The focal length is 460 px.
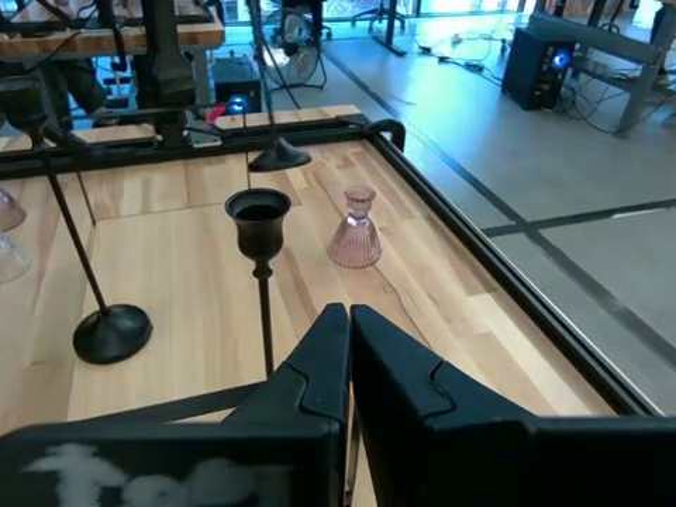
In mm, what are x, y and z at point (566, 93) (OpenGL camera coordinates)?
(1816, 1275, -3784)

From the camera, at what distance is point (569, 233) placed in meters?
2.417

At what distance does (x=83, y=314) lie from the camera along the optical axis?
1.589 ft

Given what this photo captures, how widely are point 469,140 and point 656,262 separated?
4.727 ft

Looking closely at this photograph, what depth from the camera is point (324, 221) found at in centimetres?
66.8

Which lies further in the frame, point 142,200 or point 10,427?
point 142,200

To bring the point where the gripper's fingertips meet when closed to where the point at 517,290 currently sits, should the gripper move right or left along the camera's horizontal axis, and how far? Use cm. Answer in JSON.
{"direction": "right", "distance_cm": 20.4}

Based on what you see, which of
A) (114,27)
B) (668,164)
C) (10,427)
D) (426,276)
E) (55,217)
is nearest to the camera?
(10,427)

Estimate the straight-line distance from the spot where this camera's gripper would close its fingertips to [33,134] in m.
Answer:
0.280

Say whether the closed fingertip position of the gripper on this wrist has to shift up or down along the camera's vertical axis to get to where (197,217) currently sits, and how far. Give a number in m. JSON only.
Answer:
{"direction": "up", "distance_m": 0.065}

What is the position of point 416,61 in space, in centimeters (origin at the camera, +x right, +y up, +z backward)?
(78.7, 195.9, -475.1)

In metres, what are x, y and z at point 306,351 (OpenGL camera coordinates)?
(-0.006, -0.017, -0.080)

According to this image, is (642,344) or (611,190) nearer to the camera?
(642,344)

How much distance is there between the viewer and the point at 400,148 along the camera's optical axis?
0.907 m

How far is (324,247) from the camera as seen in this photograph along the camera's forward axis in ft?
2.031

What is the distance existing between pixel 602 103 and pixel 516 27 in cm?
91.0

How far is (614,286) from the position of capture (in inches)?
83.10

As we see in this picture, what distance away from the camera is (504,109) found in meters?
3.765

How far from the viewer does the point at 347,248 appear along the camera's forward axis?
0.593 metres

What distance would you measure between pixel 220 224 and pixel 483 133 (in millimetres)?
3151

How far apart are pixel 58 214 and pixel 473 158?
2.789m

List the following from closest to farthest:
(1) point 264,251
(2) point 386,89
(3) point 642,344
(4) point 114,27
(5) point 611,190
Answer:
(1) point 264,251, (4) point 114,27, (3) point 642,344, (5) point 611,190, (2) point 386,89

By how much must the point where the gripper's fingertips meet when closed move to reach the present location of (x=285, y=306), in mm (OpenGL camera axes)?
(-64, -41, -413)

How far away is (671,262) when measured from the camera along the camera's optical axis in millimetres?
2267

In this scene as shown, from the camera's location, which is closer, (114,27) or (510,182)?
(114,27)

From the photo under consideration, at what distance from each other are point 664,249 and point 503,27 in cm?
417.2

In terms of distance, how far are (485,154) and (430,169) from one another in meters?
0.472
